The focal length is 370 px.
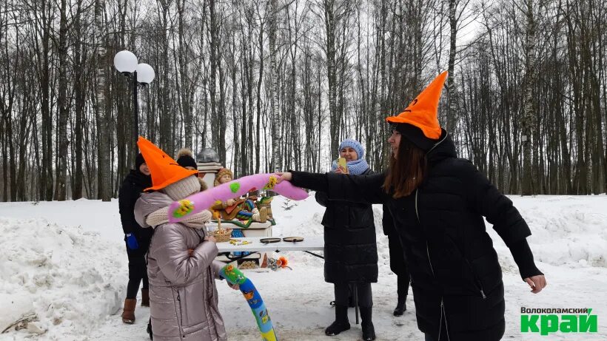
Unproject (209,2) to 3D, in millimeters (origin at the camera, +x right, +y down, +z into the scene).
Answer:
(-4685, -8341, 18172)

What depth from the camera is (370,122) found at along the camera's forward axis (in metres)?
24.0

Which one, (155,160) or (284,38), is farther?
(284,38)

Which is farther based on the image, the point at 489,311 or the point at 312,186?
the point at 312,186

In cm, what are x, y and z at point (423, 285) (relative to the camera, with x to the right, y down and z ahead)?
(69, 66, 210)

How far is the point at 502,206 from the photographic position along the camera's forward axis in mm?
1911

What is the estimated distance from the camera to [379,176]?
2525 millimetres

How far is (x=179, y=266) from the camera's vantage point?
227cm

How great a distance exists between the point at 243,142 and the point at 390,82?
10.00 metres

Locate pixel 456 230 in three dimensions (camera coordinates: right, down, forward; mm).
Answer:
(820, 322, 1964)

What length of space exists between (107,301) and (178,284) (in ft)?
10.2

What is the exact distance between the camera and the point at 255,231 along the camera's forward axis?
7.36 metres

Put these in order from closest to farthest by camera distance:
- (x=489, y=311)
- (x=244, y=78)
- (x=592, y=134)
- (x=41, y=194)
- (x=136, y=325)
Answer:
1. (x=489, y=311)
2. (x=136, y=325)
3. (x=592, y=134)
4. (x=41, y=194)
5. (x=244, y=78)

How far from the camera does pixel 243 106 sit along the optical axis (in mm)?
24078

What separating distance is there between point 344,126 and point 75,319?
29341 millimetres

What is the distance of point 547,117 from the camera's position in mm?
26297

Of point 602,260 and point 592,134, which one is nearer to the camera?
point 602,260

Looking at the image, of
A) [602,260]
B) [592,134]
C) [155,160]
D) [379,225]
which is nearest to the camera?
[155,160]

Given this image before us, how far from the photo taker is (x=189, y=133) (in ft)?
57.3

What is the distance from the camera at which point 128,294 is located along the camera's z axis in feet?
14.8

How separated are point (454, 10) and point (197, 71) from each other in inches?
548

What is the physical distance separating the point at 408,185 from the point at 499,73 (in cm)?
2830

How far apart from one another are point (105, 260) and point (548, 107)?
95.7 ft
